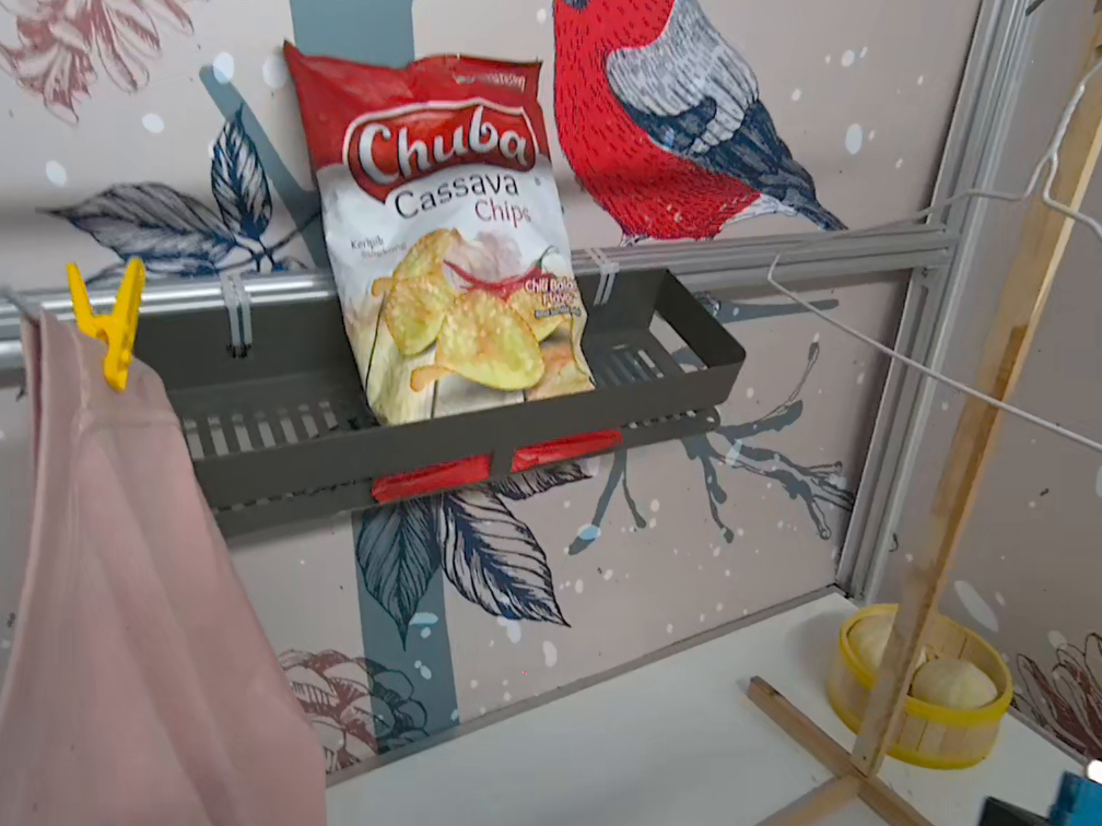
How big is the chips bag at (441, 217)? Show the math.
True span ≈ 23.1 cm
Edges: (413, 64), (477, 408)
Span in pixels = sqrt((477 - 413)^2 + (408 - 64)^2) = 350 px
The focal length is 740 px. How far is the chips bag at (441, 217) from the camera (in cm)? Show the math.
Distance from the camera = focal length * true span / span in pixels = 740 * 23.1 / 350 = 48.8 cm
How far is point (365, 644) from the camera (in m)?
0.69
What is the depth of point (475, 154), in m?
0.48
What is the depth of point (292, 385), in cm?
49.7
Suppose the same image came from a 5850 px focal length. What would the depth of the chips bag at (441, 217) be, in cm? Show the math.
Distance from the camera = focal length * true span / span in pixels = 5850 * 23.1 / 350 = 386.1 cm
